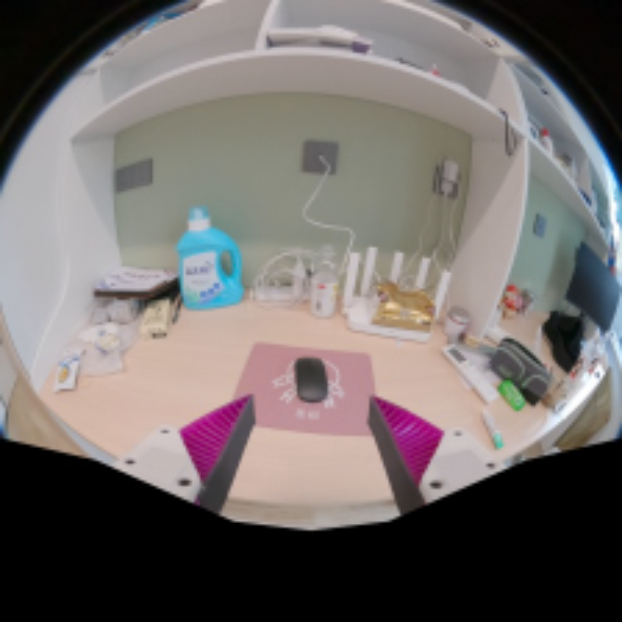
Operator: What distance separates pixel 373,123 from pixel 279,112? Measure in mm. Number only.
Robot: 253
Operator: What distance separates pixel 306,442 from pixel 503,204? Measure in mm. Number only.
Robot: 696
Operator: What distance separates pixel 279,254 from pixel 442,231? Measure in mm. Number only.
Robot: 511
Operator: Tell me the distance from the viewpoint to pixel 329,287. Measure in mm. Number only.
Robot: 591
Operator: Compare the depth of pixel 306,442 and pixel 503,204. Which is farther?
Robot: pixel 503,204
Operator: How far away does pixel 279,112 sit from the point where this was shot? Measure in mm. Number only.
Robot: 475
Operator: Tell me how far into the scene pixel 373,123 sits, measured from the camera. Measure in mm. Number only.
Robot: 490
